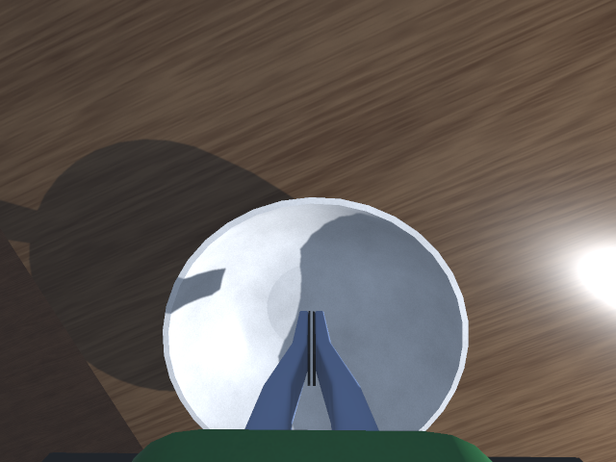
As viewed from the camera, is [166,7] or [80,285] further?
[80,285]

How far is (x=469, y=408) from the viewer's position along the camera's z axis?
0.22 m

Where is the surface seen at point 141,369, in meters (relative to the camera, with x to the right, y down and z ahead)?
(-0.122, 0.102, 0.210)

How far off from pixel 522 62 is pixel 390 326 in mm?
181

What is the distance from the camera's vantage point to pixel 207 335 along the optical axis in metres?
0.18

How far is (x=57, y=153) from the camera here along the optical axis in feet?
0.59

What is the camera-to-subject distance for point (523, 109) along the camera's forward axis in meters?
0.17

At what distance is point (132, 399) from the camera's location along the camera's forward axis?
215mm

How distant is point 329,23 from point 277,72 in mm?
40

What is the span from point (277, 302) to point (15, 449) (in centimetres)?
165.6

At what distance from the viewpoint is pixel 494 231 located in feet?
0.62

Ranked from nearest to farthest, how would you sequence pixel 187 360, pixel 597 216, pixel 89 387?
pixel 187 360
pixel 597 216
pixel 89 387

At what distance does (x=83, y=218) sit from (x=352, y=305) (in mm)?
188

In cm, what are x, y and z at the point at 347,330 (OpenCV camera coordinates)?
(2.8, 7.0, 20.0)

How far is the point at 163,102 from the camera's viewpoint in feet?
0.57

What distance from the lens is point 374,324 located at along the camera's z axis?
0.646 ft

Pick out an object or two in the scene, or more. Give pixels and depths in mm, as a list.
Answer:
- bowl (332,271): 191 mm

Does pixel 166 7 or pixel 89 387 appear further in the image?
pixel 89 387
